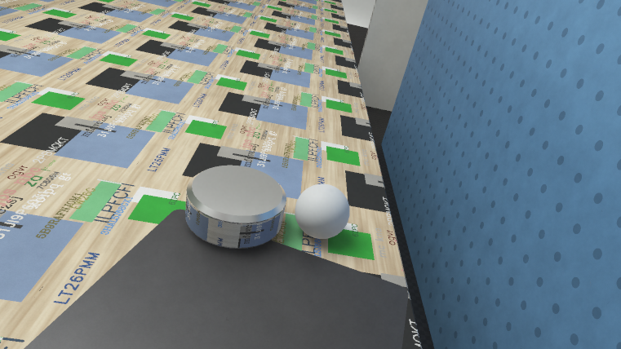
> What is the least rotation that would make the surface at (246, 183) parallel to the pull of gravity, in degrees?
90°
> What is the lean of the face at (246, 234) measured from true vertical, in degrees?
0°
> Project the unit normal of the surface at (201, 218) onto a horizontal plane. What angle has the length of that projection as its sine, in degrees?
89°
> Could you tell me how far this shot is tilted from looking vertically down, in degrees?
60°
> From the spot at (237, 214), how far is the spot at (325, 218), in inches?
3 inches
